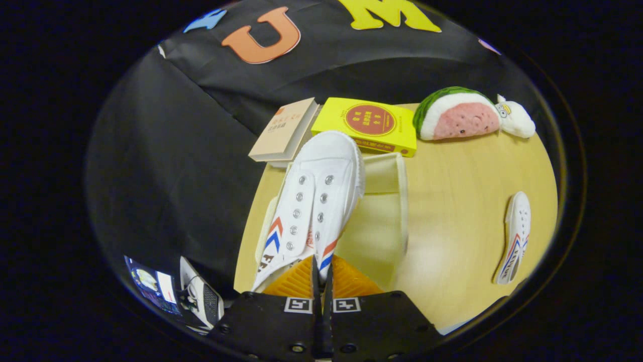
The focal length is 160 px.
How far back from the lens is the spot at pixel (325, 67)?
About 16.7 in.
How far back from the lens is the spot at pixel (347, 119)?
About 15.1 in.
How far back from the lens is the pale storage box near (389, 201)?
About 12.6 in.
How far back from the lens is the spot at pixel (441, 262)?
About 8.5 in.
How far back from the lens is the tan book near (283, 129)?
About 17.1 in.
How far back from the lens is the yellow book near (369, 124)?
About 14.5 in.
